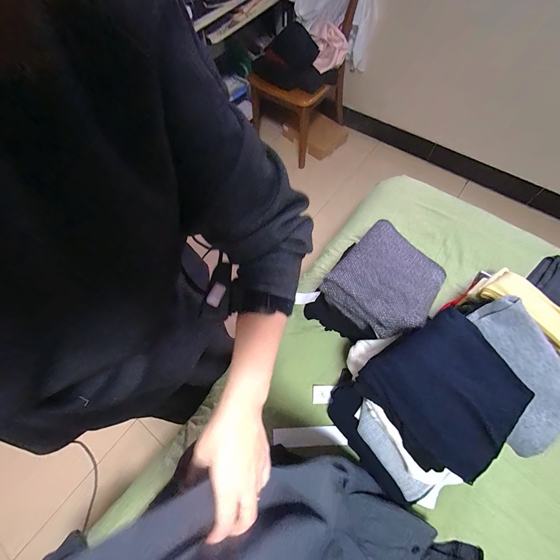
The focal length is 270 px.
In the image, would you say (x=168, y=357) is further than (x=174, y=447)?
No

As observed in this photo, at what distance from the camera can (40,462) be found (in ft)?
1.910

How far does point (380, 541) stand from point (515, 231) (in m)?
0.952

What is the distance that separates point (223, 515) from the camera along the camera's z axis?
0.272 m

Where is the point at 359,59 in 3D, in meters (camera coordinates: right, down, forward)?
(0.409, -1.128, 1.391)

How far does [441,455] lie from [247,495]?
0.369 meters

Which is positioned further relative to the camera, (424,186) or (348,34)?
(348,34)

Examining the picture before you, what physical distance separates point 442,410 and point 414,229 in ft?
2.080

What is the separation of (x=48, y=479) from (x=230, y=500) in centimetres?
55.6

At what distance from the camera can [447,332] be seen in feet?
1.771

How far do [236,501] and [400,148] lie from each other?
1817mm

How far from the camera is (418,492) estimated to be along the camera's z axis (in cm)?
55.9

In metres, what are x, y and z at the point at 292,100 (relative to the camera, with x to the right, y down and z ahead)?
(0.061, -0.851, 1.288)

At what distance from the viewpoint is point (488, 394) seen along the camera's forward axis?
1.609ft

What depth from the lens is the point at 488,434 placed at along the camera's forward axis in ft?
1.524

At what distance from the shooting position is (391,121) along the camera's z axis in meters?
1.541

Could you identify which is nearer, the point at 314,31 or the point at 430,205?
the point at 430,205

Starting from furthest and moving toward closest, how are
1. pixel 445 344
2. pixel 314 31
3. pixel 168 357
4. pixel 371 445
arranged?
pixel 314 31, pixel 371 445, pixel 445 344, pixel 168 357

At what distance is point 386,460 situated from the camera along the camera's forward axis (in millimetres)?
581

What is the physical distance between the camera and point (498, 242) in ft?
2.886

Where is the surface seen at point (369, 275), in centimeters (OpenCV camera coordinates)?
(21.8, -1.1, 66.2)

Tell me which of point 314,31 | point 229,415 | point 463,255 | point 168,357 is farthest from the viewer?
point 314,31

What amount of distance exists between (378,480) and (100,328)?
27.39 inches
